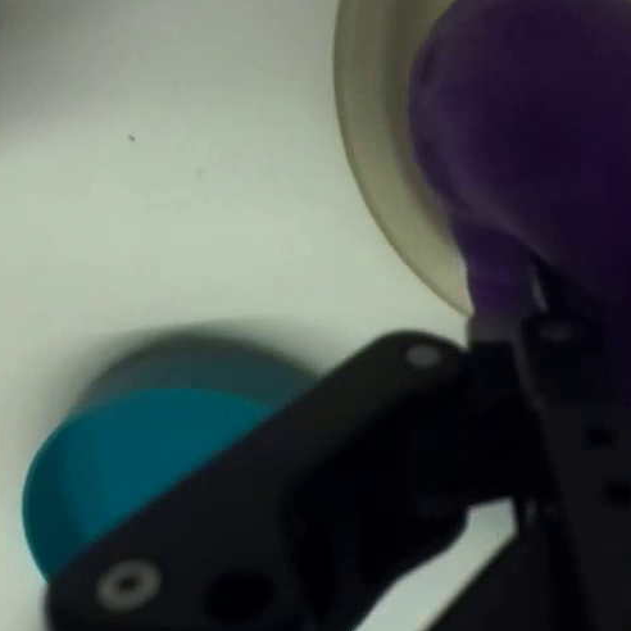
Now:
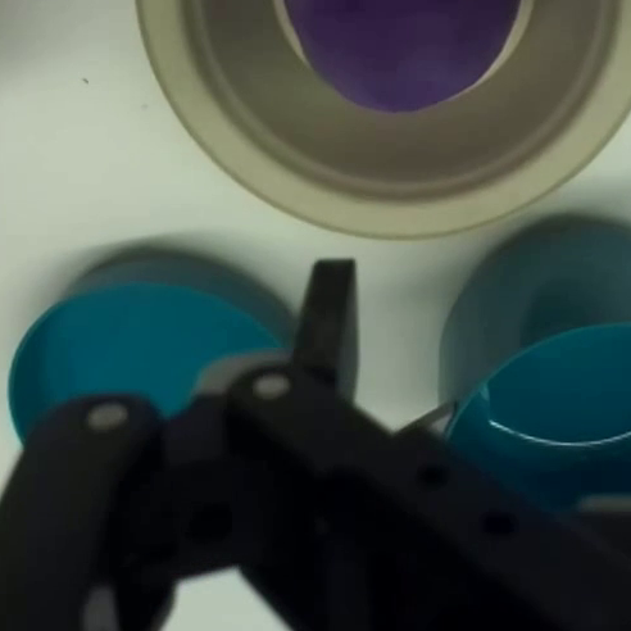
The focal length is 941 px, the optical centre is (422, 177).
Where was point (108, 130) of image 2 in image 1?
[157, 196]
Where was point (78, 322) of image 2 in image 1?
[111, 421]
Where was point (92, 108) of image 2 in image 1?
[140, 170]
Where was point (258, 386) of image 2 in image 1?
on the gripper
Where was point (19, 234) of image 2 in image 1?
[44, 312]
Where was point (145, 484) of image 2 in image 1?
on the gripper
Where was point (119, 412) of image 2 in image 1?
on the gripper
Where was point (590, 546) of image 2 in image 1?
on the gripper
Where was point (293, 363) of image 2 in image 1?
on the gripper
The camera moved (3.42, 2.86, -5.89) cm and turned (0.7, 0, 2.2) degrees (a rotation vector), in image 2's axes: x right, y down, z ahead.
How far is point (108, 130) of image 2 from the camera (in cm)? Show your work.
Same point in image 1: (157, 196)
Lens distortion: small
With the camera's turn undone = (157, 196) rotated by (-0.7, 0, -2.2) degrees = (158, 218)
Shift in y = 218 - 130 = 88 px
Pixels from centre = 218 - 177 = 41 px
Depth = (focal length * move down - pixels from centre * move ahead) / shift = (941 * 2.86 - 41 * (-5.89)) / 88 = (2691.26 - (-241.49)) / 88 = 2932.75 / 88 = 33.3 cm
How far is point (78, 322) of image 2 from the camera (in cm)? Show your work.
Same point in image 1: (111, 421)
Lens distortion: small
With the camera's turn undone = (111, 421) rotated by (-0.7, 0, -2.2) degrees = (120, 445)
Shift in y = 445 - 322 = 123 px
Pixels from centre = 445 - 177 = 268 px
Depth = (focal length * move down - pixels from centre * move ahead) / shift = (941 * 2.86 - 268 * (-5.89)) / 123 = (2691.26 - (-1578.52)) / 123 = 4269.78 / 123 = 34.7 cm
